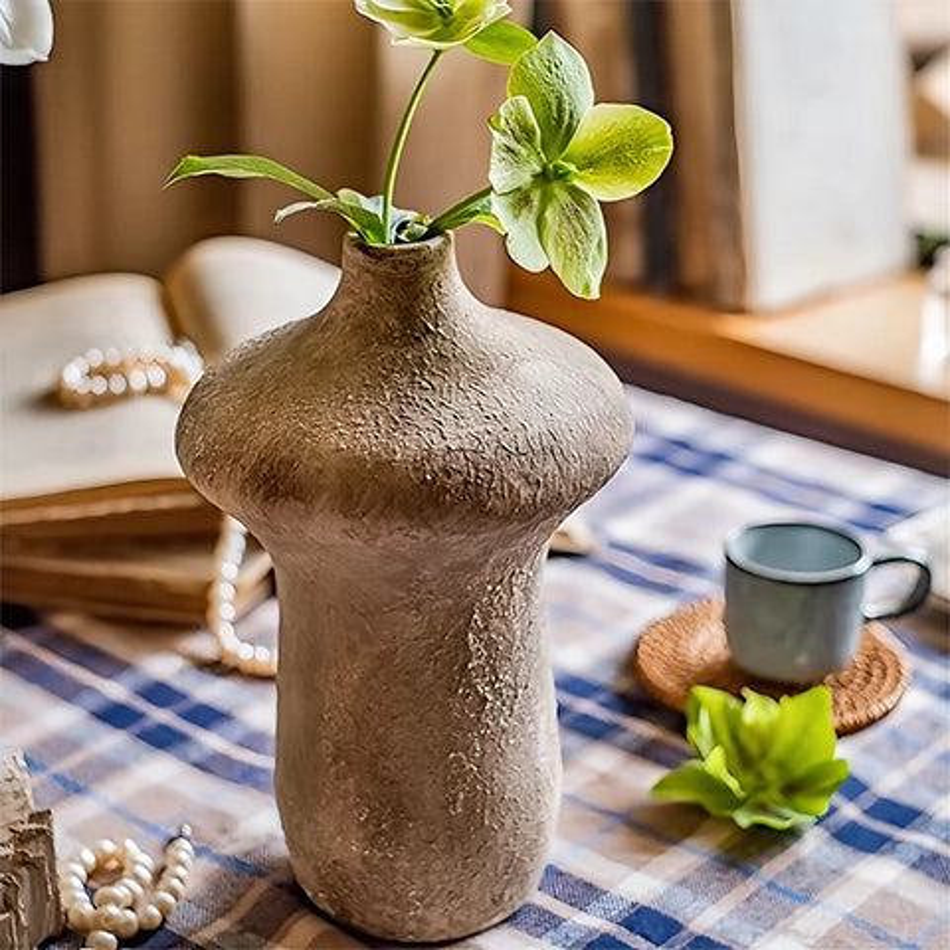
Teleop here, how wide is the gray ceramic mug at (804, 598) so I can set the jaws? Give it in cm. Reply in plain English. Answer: The gray ceramic mug at (804, 598) is approximately 8.5 cm in width.
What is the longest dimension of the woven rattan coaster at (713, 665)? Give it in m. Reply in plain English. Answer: The real-world length of the woven rattan coaster at (713, 665) comes to approximately 0.113 m.
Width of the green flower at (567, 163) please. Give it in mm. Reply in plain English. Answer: Measured across, the green flower at (567, 163) comes to 57 mm.
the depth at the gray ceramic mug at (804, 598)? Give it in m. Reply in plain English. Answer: The gray ceramic mug at (804, 598) sits 1.084 m from the camera.
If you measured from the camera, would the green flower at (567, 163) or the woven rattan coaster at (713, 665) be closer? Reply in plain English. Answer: From the camera's viewpoint, the closer of the green flower at (567, 163) and the woven rattan coaster at (713, 665) is the green flower.
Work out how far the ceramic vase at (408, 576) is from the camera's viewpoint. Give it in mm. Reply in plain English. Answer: The ceramic vase at (408, 576) sits 903 mm from the camera.
